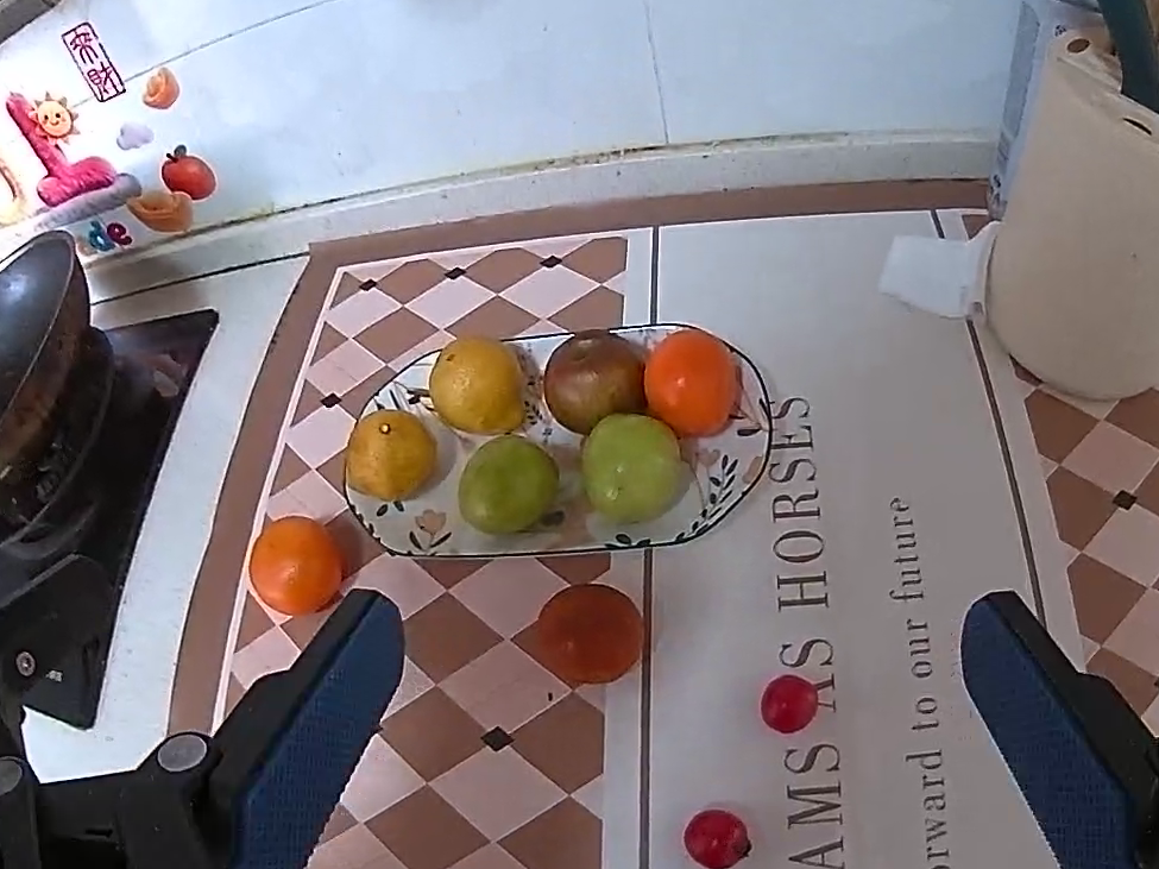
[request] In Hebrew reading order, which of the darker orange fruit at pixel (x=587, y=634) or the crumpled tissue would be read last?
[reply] the darker orange fruit
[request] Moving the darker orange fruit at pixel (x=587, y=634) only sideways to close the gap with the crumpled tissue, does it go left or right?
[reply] right
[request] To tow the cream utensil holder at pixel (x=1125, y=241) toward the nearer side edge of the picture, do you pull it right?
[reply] yes
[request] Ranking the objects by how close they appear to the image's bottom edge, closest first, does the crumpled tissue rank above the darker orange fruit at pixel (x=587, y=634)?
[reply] no
